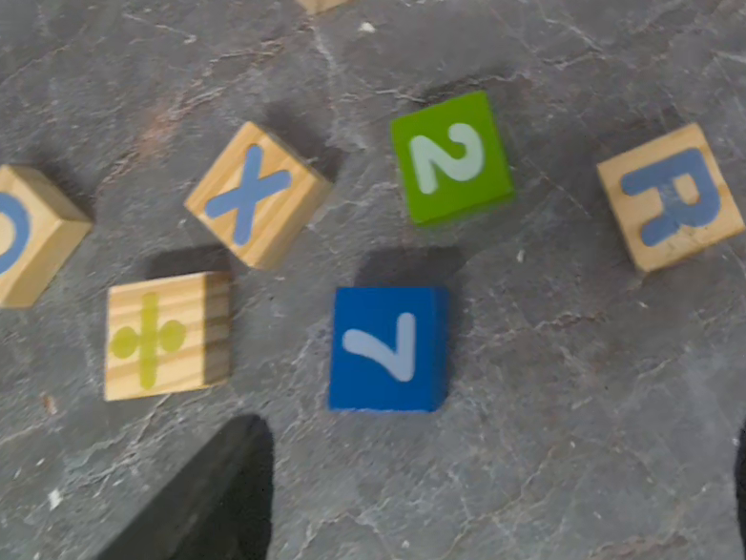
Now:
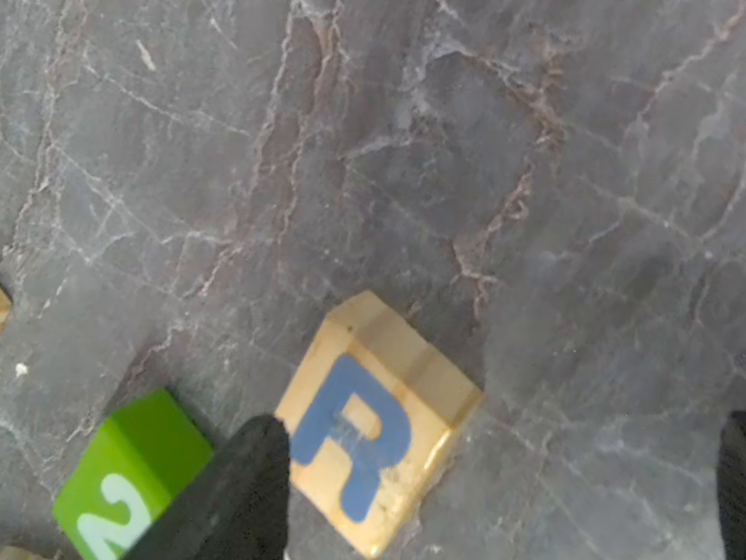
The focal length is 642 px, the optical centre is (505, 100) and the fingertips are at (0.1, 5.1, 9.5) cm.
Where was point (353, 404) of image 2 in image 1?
[684, 178]
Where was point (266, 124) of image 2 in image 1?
[671, 3]
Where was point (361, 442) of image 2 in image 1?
[676, 201]
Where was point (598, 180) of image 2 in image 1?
out of view
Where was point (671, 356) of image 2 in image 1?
out of view
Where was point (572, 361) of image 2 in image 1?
out of view
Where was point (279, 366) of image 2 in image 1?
[589, 139]
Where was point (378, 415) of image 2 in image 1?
[698, 193]
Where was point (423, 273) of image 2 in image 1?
[731, 145]
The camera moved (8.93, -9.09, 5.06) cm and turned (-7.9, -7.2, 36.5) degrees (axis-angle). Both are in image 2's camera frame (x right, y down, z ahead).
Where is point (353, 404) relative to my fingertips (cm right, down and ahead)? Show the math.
Match in image 1: (684, 178)
Lens distortion: small
Corrected for the turn = (684, 178) rotated by (7.9, 7.2, -36.5) degrees = (755, -57)
Parallax in y = -57 - 404 = -461 px
Pixels from centre = -57 - 100 = -157 px
Depth = (focal length × move down - pixels from centre × move ahead) / parallax = (642 × (-9.09) - (-157) × 5.06) / (-461) = (-5835.78 - (-794.42)) / (-461) = -5041.36 / (-461) = 10.9 cm
Right of the camera ≈ -2.6 cm
Down from the camera ≈ 4.9 cm
From the fingertips = (right, down, depth) - fingertips = (-2.6, 4.9, 10.9) - (0.1, 5.1, 9.5) = (-2.7, -0.2, 1.4) cm
Between the fingers? maybe
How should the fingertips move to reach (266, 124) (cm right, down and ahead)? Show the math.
Match in image 1: (671, 3)
Lens distortion: small
Corrected for the turn = (671, 3) rotated by (7.9, 7.2, -36.5) degrees = (636, -202)
Parallax in x = 636 - 266 = 370 px
Pixels from centre = 636 - 505 = 131 px
Depth = (focal length × move right - pixels from centre × move ahead) / parallax = (642 × 8.93 - 131 × 5.06) / 370 = (5733.06 - 662.86) / 370 = 5070.2 / 370 = 13.7 cm
Right of the camera = (x - centre x) × depth / focal length = (266 - 505) × 13.7 / 642 = -5.1 cm
Down from the camera = (y - centre y) × depth / focal length = (124 - 100) × 13.7 / 642 = 0.5 cm
From the fingertips = (right, down, depth) - fingertips = (-5.1, 0.5, 13.7) - (0.1, 5.1, 9.5) = (-5.2, -4.6, 4.2) cm
Between the fingers? no
